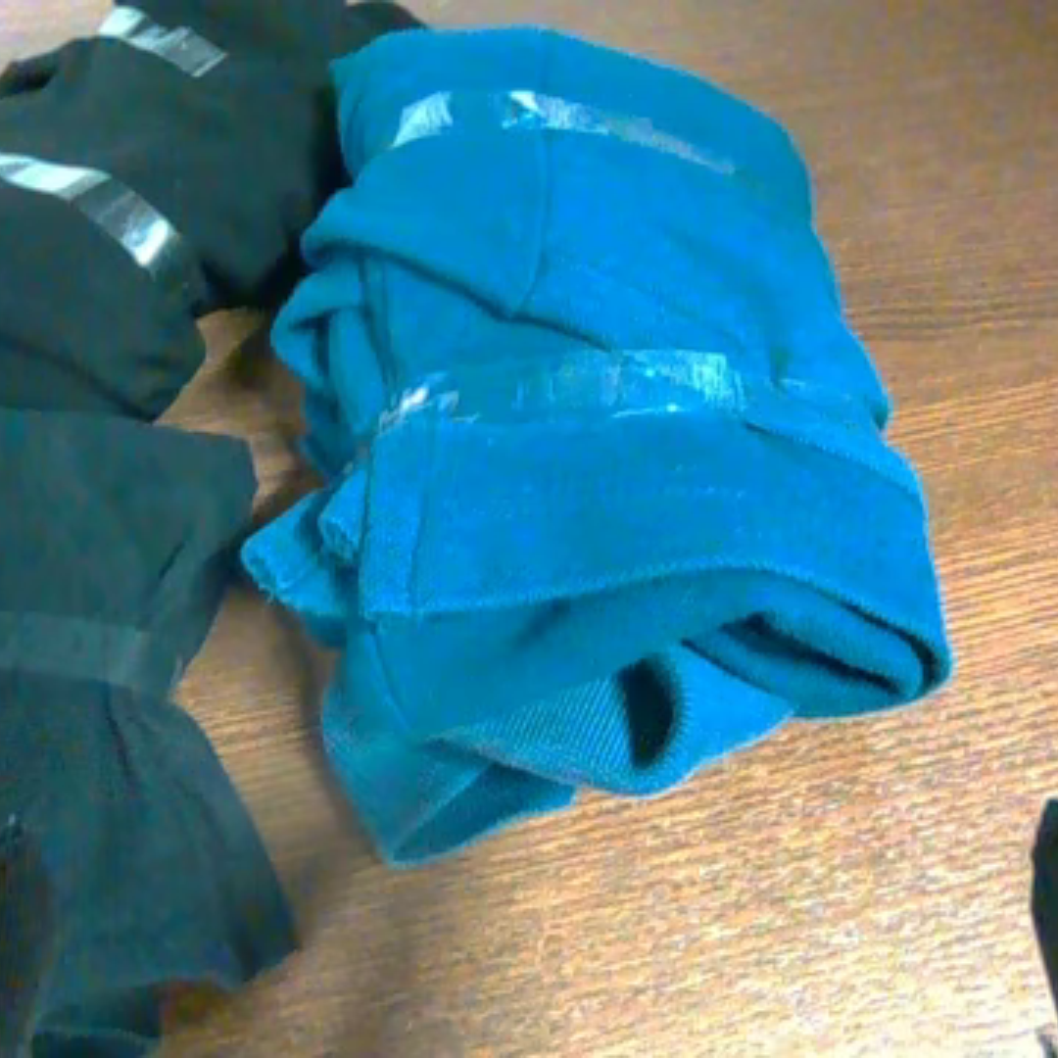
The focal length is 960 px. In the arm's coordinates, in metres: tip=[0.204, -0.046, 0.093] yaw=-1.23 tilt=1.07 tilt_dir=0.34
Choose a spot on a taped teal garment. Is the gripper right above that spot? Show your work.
Taped teal garment: pixel (606, 568)
Spot straight below the gripper: (498, 1040)
Gap right in the picture: about 0.018 m
Gap up in the picture: about 0.063 m
Picture right, in the arm's axes = (cos(yaw), sin(yaw)) = (cos(-1.23), sin(-1.23)) = (0.334, -0.942)
Picture up, in the arm's axes = (-sin(yaw), cos(yaw)) = (0.942, 0.334)
Move = gap right * picture right + gap up * picture up = 0.018 * (0.334, -0.942) + 0.063 * (0.942, 0.334) = (0.065, 0.004) m
New position = tip + move = (0.204, -0.046) + (0.065, 0.004) = (0.269, -0.042) m
Length of the move = sqrt(0.065^2 + 0.004^2) = 0.065 m
Lined up (within 0.02 m)? 0.065 >= 0.02, so no
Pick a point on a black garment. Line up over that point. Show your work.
Black garment: pixel (4, 277)
Spot straight below the gripper: (498, 1040)
Gap right in the picture: about -0.122 m
Gap up in the picture: about 0.154 m
Picture right, in the arm's axes = (cos(yaw), sin(yaw)) = (cos(-1.23), sin(-1.23)) = (0.334, -0.942)
Picture up, in the arm's axes = (-sin(yaw), cos(yaw)) = (0.942, 0.334)
Move = gap right * picture right + gap up * picture up = -0.122 * (0.334, -0.942) + 0.154 * (0.942, 0.334) = (0.104, 0.166) m
New position = tip + move = (0.204, -0.046) + (0.104, 0.166) = (0.308, 0.120) m
Length of the move = sqrt(0.104^2 + 0.166^2) = 0.196 m
Lined up before the move (within 0.02 m)? 0.196 >= 0.02, so no
